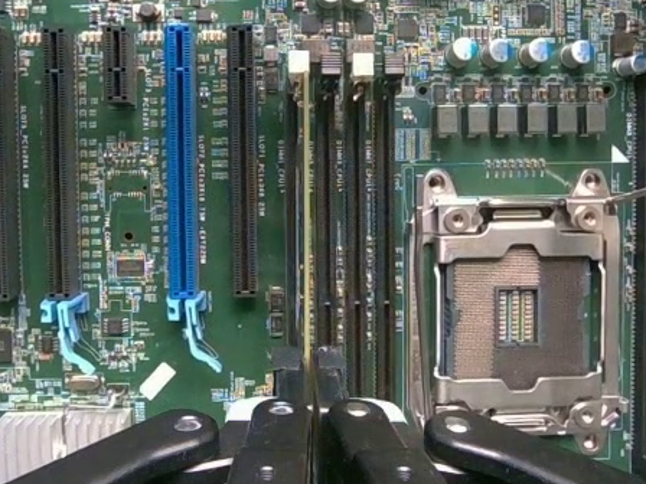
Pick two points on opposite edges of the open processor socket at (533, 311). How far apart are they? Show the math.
Real span ≈ 7.6 cm
Edges: (411, 310), (619, 312)
Apparent span = sqrt((619 - 411)^2 + (312 - 310)^2) = 208 px
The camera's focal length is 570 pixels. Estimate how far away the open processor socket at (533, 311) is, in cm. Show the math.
Depth = focal length * real span / apparent span = 570 * 7.6 / 208 = 20.8 cm
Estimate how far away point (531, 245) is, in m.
0.20
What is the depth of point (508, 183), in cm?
20.1
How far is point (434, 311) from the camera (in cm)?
20.0
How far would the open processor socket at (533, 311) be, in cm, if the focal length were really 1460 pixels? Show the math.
Depth = focal length * real span / apparent span = 1460 * 7.6 / 208 = 53.3 cm
